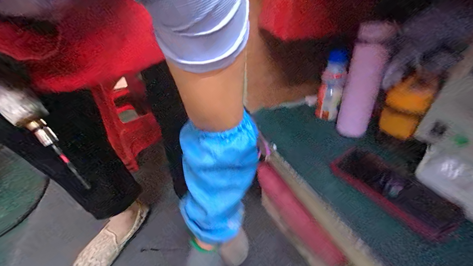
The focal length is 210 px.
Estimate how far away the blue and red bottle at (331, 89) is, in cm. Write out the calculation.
Edges: (341, 48), (323, 119)
True size ≈ 18.3 cm
Size in pixels = √((341 - 323)² + (119 - 48)²) = 73 px
Depth = focal length × true size / size in pixels = 210 × 18.3 / 73 = 52.6 cm
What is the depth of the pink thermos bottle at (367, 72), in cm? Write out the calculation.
Edges: (381, 20), (345, 136)
True size ≈ 25.5 cm
Size in pixels = √((381 - 345)² + (136 - 20)²) = 121 px
Depth = focal length × true size / size in pixels = 210 × 25.5 / 121 = 44.3 cm
